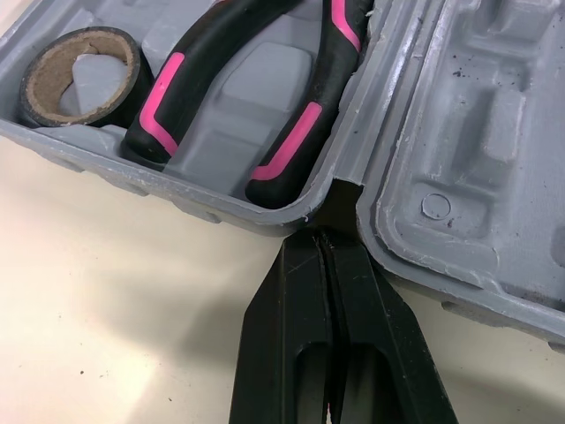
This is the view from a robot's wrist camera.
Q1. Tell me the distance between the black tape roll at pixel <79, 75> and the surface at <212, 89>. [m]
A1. 0.051

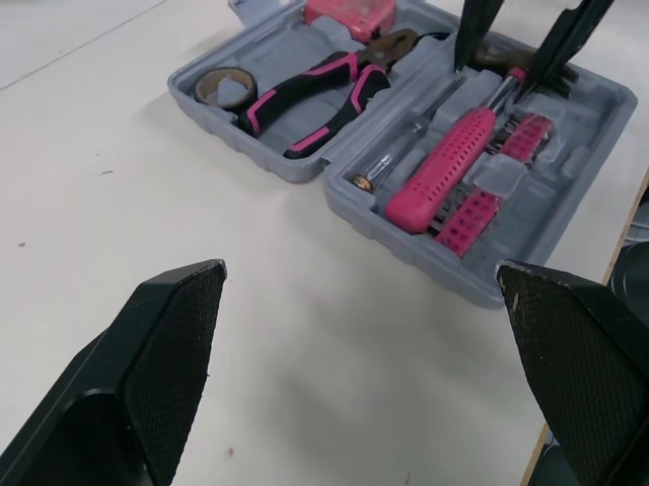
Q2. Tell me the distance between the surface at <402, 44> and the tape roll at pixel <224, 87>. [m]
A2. 0.133

